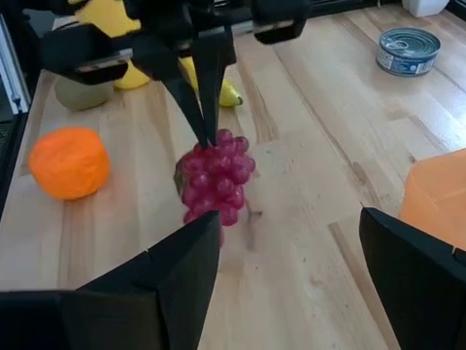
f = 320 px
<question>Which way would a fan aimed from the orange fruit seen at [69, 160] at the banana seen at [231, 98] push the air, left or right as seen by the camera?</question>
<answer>Right</answer>
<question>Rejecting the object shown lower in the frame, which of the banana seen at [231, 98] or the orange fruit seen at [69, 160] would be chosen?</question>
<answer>The banana</answer>
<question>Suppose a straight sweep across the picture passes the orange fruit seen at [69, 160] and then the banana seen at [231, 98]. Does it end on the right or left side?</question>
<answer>Right</answer>
